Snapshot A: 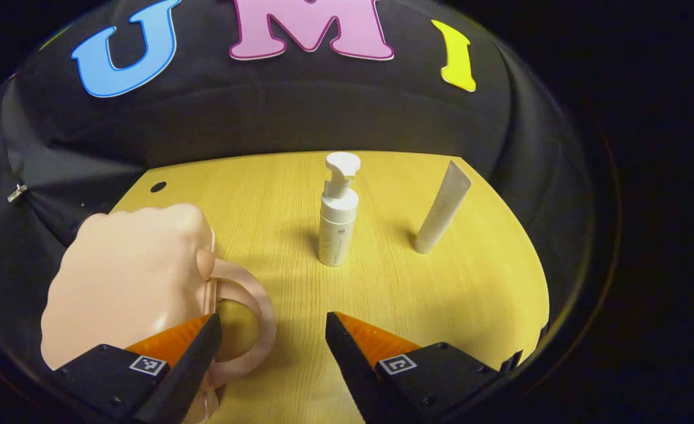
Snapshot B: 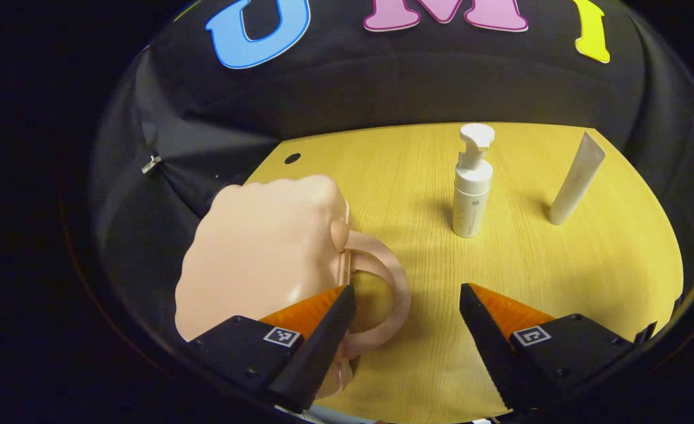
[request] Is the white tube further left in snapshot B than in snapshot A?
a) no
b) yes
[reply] a
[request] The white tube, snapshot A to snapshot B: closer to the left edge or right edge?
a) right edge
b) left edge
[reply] a
